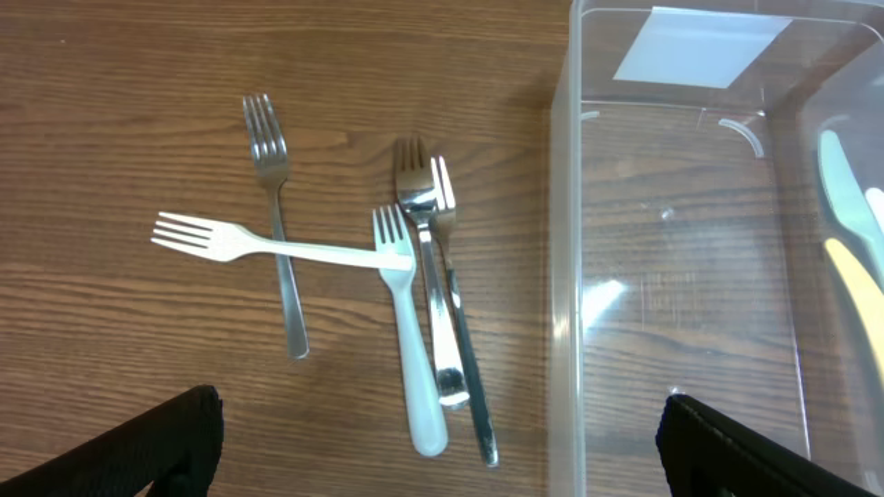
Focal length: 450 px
In the gripper's own frame, what is the left/right and up/down move toward the container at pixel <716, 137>? Give it in millimetres. A rough figure will do. Digits only. Count right and up as positive. 202, 2
Compute the distance along the gripper's forward axis from the finger tips to the white plastic fork at pixel <218, 240>. Give it in millimetres. A rough figure will do. Digits only. 206
The white plastic fork at pixel <218, 240> is to the right of the end effector, true? Write 1 for yes and 0 for no. 0
What's the sideways correction so the jaws line up with the yellow knife? Give it in millimetres. A rough figure will do. Digits only. Count right as positive. 275
What advance is still needed to bring the fingertips level with the yellow knife? Give it in millimetres. A rough figure will do. Digits only. 197
I want to know how far the container is from the camera. Give it in millimetres. A rough figure will do. Digits only. 329
